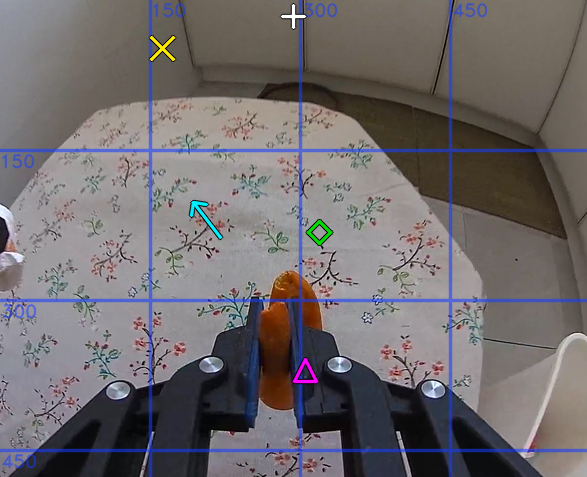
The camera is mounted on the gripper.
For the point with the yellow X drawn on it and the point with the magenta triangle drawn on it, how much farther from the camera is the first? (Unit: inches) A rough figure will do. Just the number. 25
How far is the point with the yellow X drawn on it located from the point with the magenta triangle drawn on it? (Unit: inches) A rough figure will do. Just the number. 37
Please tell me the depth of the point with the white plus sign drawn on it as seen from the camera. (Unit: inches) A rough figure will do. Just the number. 26
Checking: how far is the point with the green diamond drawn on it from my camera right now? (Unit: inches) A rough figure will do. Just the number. 11
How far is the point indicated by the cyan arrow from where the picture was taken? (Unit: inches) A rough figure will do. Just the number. 11
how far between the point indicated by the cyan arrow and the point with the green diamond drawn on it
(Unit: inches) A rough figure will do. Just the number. 5
